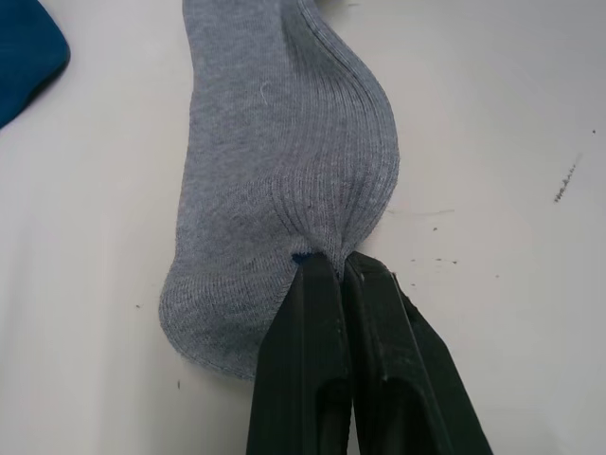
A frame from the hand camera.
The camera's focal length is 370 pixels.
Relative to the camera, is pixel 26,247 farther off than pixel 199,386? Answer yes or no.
yes

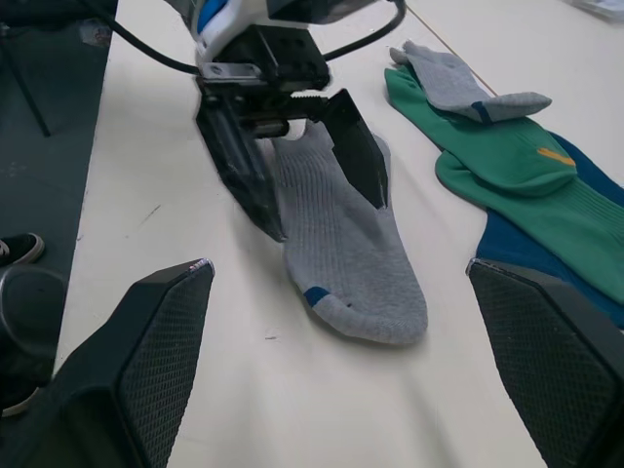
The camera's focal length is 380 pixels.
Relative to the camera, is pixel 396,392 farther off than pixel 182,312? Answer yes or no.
yes

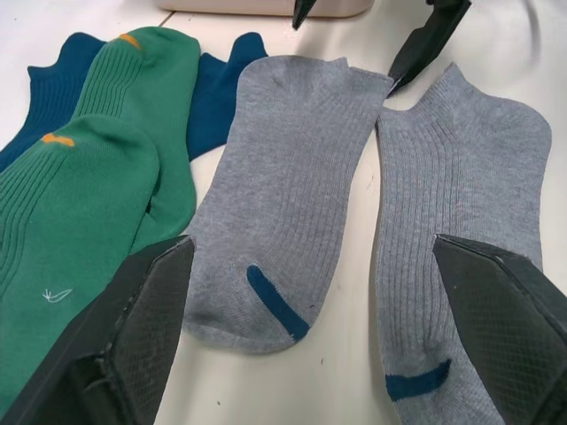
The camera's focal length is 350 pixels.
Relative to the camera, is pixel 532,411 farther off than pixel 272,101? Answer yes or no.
no

